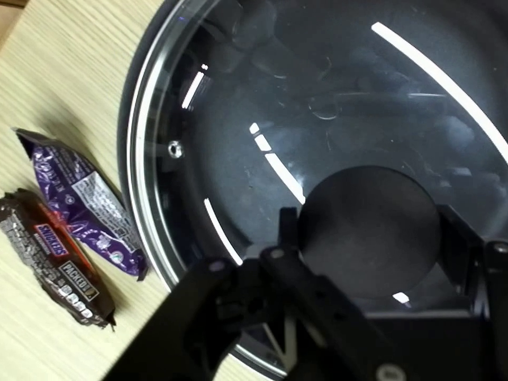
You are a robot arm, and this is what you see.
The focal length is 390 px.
Q1. how long the purple wrapped bar in real life
A1. I'd guess 5.1 inches.

